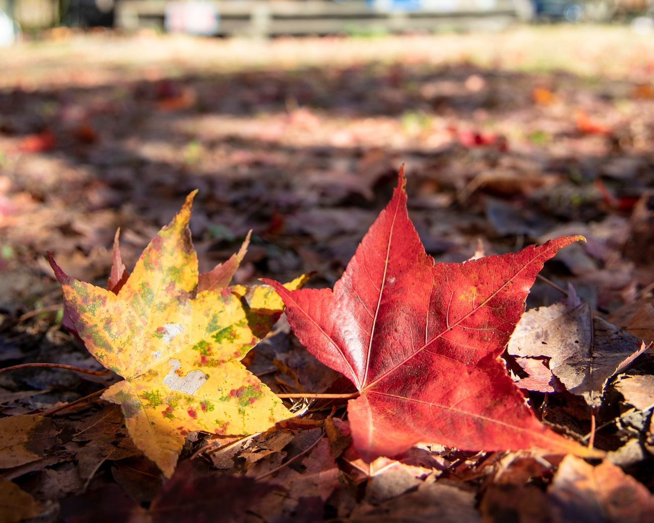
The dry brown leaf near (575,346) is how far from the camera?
18.5 centimetres

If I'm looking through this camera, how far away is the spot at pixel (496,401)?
15.1 centimetres

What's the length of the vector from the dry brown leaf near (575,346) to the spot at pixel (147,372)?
10.2 centimetres

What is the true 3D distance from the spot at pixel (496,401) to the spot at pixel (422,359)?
2.1 centimetres

